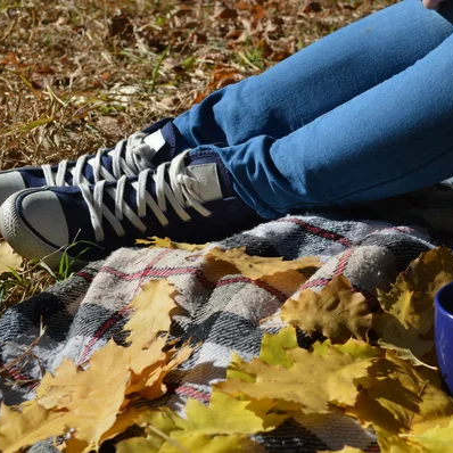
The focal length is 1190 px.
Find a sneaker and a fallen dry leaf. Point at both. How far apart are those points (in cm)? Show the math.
Sneaker: at (125, 211), depth ≈ 114.7 cm
Fallen dry leaf: at (301, 379), depth ≈ 83.5 cm
Offset in the image plane ≈ 21.5 cm
Depth offset = 114.7 - 83.5 = 31.2 cm
Straight-line distance = √(offset in the image plane² + depth offset²) = √(21.5² + 31.2²) = 37.9 cm
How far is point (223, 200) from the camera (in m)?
1.156
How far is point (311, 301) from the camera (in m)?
0.926
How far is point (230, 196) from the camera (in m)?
1.159
